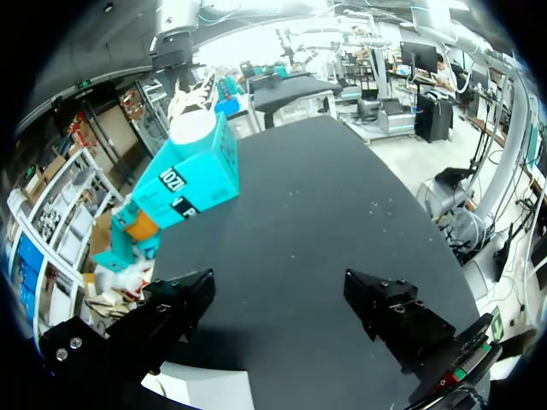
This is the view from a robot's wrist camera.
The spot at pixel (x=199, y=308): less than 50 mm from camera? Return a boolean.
False
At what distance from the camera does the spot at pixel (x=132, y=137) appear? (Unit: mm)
2513 mm
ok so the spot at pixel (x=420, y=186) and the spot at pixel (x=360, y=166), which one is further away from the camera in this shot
The spot at pixel (x=420, y=186)
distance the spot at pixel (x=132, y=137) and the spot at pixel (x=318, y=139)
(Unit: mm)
3847 mm
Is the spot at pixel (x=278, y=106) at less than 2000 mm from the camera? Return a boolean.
True
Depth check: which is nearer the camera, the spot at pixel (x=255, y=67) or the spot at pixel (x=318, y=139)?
The spot at pixel (x=318, y=139)
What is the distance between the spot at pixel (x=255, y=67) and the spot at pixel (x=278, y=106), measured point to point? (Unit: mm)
4209 mm
